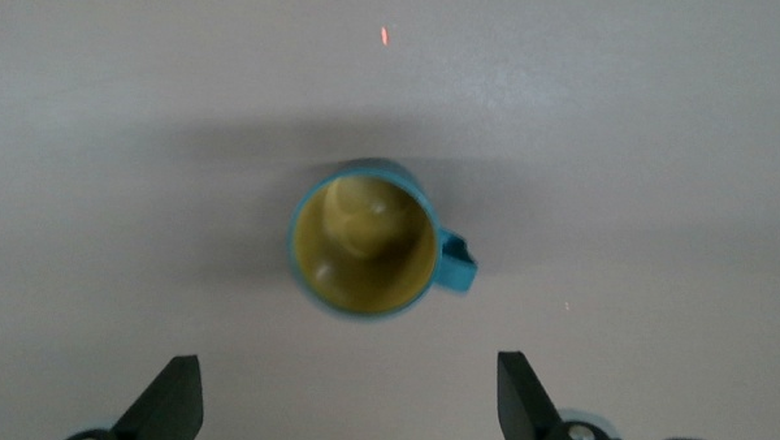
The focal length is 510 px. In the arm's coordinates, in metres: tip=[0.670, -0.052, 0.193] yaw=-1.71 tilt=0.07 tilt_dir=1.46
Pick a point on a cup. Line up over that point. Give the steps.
Cup: pixel (364, 242)
Going straight down, the gripper lands at: (383, 231)
Offset right in the image ≈ -0.014 m
Offset up in the image ≈ -0.008 m
Image right, in the arm's axes = (cos(yaw), sin(yaw)) = (cos(-1.71), sin(-1.71)) = (-0.139, -0.990)
Image up, in the arm's axes = (-sin(yaw), cos(yaw)) = (0.990, -0.139)
Move = offset right × image right + offset up × image up = -0.014 × (-0.139, -0.990) + (-0.008) × (0.990, -0.139) = (-0.006, 0.015) m
New position = tip + move = (0.670, -0.052) + (-0.006, 0.015) = (0.664, -0.037) m
Length of the move = √((-0.006)² + 0.015²) = 0.016 m
Lined up before moving (within 0.02 m)? 0.016 < 0.02, so yes
